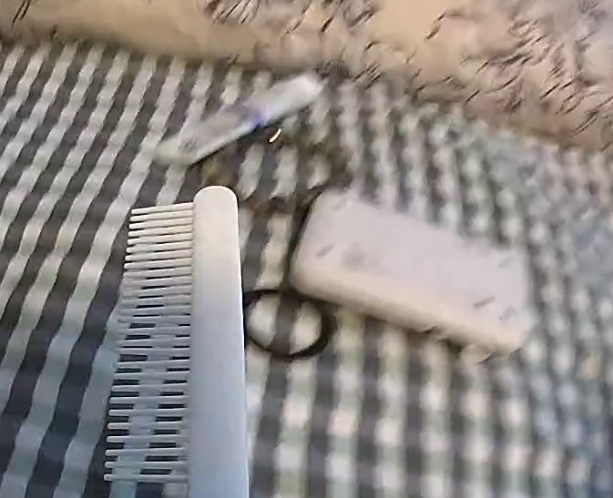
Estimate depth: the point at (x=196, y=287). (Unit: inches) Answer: Around 5.5 inches
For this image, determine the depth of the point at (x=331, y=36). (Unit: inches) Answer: Around 13.4 inches
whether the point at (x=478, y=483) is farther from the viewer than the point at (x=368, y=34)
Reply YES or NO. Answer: NO
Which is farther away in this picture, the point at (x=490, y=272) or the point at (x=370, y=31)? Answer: The point at (x=370, y=31)
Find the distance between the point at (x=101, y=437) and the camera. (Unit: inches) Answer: Around 6.9 inches
